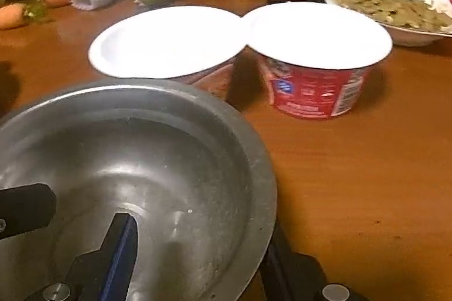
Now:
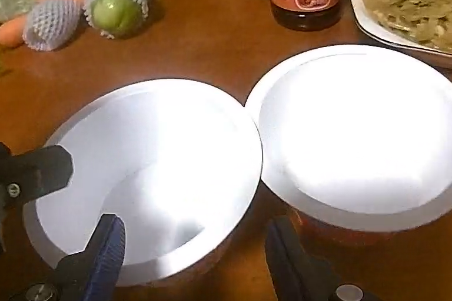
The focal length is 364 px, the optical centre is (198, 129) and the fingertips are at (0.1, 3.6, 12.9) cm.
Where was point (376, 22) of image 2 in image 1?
[340, 7]
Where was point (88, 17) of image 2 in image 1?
out of view
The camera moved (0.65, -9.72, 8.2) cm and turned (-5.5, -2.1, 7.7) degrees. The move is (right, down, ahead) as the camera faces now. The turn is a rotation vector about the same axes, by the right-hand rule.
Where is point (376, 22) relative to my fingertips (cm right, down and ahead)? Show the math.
Match in image 1: (340, 7)
Lens distortion: too large to triangulate
Depth ≈ 23.7 cm
Right of the camera ≈ 13.1 cm
Down from the camera ≈ -7.9 cm
From the fingertips = (right, down, depth) - fingertips = (13.1, -7.9, 23.7) - (0.1, 3.6, 12.9) = (13.0, -11.5, 10.8) cm
Is that point where the fingertips would close? no
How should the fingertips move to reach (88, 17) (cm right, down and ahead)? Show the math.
Match in image 1: out of view, so can't triangulate
Depth ≈ 32.2 cm
Right of the camera ≈ -10.4 cm
Down from the camera ≈ -10.6 cm
From the fingertips = (right, down, depth) - fingertips = (-10.4, -10.6, 32.2) - (0.1, 3.6, 12.9) = (-10.5, -14.2, 19.3) cm
Is that point where the fingertips would close? no
